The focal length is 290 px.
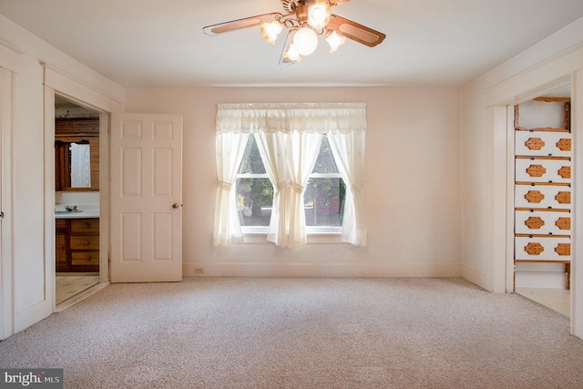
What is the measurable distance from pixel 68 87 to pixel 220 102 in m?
1.60

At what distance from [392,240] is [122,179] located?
11.5ft

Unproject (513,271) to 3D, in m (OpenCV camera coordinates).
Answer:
(2.49, 0.86, 3.22)

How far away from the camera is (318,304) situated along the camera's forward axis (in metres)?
2.89

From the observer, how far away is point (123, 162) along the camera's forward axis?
351 cm

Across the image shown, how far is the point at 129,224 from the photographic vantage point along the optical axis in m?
3.52

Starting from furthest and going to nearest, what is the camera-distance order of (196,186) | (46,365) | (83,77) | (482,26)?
(196,186)
(83,77)
(482,26)
(46,365)

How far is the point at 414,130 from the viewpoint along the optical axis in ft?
12.4

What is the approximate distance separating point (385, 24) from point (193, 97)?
2.53 meters

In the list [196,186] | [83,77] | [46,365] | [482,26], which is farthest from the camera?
[196,186]

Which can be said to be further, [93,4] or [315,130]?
[315,130]

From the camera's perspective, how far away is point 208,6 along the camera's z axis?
2.10 meters

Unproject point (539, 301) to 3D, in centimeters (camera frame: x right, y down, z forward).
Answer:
(267, 115, 308)

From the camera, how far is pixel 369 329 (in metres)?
2.38

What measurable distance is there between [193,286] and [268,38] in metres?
2.82

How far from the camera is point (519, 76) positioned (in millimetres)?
2811

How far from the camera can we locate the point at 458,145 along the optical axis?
3773 millimetres

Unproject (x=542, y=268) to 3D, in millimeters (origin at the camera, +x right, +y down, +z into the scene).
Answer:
(3162, 930, 3605)

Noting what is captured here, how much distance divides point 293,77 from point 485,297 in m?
3.28

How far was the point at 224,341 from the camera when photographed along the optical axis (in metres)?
2.20

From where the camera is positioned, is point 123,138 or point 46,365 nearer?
point 46,365

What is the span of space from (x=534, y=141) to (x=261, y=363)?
12.7 ft

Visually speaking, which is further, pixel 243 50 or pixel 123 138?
pixel 123 138
